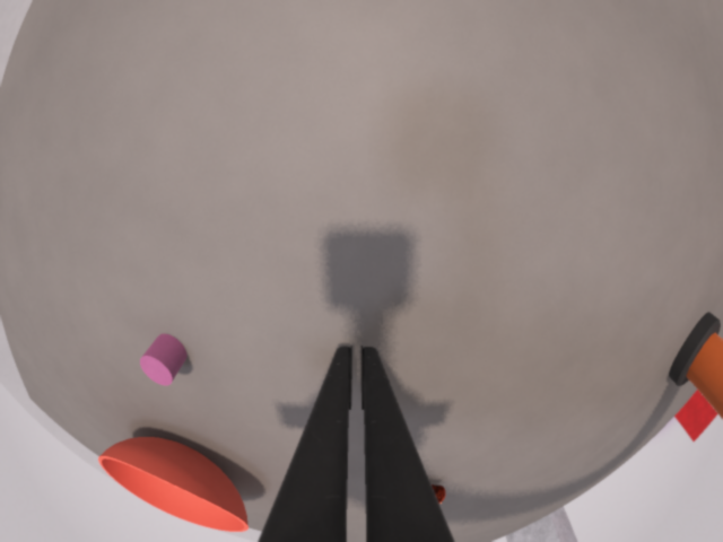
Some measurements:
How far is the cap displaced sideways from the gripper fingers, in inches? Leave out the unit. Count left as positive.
3.4
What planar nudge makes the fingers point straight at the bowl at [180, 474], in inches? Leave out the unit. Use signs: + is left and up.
[4.3, -3.4]
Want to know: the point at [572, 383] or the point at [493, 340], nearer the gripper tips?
point at [493, 340]
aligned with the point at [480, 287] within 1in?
No
